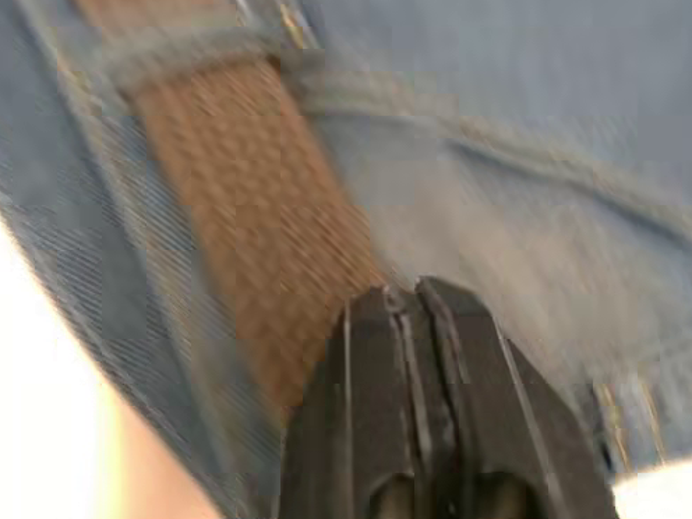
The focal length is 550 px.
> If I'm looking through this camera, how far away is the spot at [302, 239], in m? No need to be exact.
That's 0.10m.
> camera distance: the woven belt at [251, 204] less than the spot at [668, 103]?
yes
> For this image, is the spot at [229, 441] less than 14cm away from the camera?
yes
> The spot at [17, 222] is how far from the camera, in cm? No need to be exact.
It's about 10cm away.
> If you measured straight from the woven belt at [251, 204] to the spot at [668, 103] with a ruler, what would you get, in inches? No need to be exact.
Roughly 4in.
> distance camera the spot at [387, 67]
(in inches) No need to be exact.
Approximately 5in.
